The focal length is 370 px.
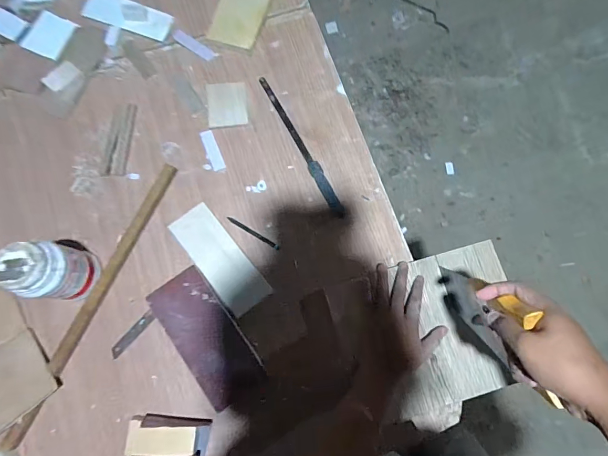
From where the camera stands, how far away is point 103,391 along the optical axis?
575mm

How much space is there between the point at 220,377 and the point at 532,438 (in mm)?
1151

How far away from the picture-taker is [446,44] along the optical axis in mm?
1508

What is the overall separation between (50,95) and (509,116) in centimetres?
149.9

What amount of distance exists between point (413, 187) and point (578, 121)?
2.447ft

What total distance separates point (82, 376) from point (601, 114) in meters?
1.891

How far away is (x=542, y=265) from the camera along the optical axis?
1.309 meters

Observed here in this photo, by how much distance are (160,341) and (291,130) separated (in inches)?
16.14

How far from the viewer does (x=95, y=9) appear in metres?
0.724

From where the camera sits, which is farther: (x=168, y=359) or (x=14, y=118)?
(x=14, y=118)

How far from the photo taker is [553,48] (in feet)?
4.836

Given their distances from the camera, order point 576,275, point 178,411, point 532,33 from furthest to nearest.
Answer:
1. point 532,33
2. point 576,275
3. point 178,411

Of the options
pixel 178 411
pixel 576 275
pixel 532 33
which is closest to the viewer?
pixel 178 411

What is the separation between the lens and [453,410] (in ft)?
1.815

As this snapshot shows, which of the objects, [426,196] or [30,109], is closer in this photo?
[30,109]

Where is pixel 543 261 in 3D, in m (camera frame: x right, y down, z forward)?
(0.881, 0.123, 1.312)

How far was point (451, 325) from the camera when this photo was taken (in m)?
0.568

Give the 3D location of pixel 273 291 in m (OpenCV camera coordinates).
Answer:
(-0.048, 0.103, 0.604)

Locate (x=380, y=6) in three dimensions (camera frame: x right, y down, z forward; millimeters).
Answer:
(331, -954, 1585)

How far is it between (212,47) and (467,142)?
107.7 cm

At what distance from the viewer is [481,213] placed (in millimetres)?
1353

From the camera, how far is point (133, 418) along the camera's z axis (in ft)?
1.847

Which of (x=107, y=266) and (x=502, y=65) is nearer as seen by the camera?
(x=107, y=266)
